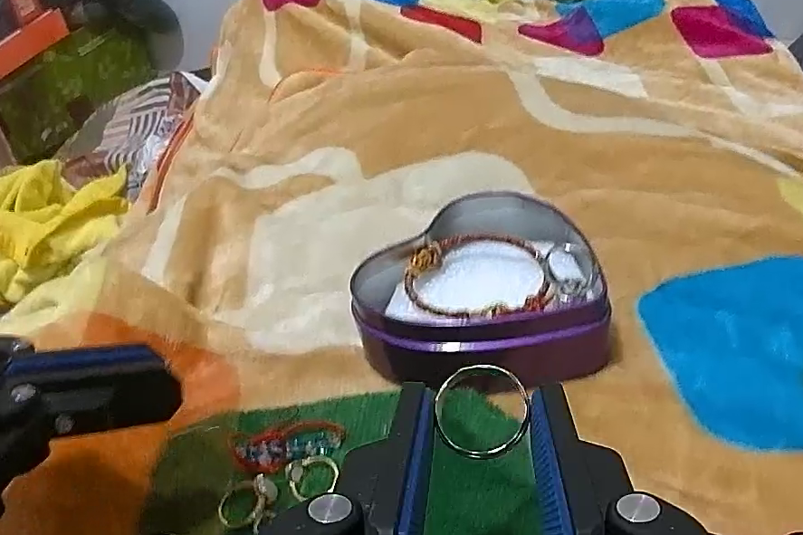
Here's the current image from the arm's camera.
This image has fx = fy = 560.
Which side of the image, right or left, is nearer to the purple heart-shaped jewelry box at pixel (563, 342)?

right

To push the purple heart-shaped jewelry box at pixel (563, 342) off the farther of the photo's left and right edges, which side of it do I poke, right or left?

right

